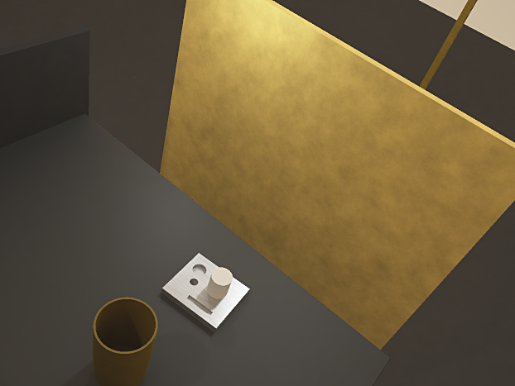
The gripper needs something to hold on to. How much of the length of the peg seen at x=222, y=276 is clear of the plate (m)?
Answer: 0.047
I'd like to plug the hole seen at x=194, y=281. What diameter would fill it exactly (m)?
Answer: 0.017
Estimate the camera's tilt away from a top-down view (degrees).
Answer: 47
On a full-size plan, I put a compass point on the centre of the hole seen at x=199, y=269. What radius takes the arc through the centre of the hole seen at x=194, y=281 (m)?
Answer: 0.032
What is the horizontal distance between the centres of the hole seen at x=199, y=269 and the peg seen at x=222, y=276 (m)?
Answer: 0.057
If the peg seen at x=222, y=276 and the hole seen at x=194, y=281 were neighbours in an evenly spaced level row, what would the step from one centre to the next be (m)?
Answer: 0.048
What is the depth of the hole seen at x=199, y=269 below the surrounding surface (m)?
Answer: 0.008
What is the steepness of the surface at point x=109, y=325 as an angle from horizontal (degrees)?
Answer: 89
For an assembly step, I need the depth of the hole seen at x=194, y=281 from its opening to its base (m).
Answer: 0.012
